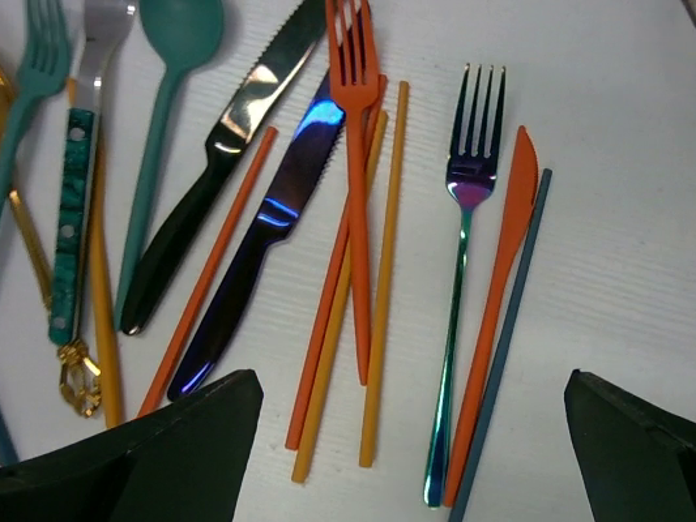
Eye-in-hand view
The spot occupied by the iridescent fork seen at (456, 300) is where the orange knife seen at (499, 289) needs to end up; what move in the camera's left/right, up/down and forward/back directions gets it there? (Unit: metres)
left by 0.021 m, down by 0.006 m and forward by 0.002 m
Is a 0.03 m forward movement of the gripper going to overshoot the blue-grey stick seen at (499, 354) with the fingertips?
no
State which side of the image the blue-grey stick seen at (499, 354) should be moved toward to align with the gripper.
left
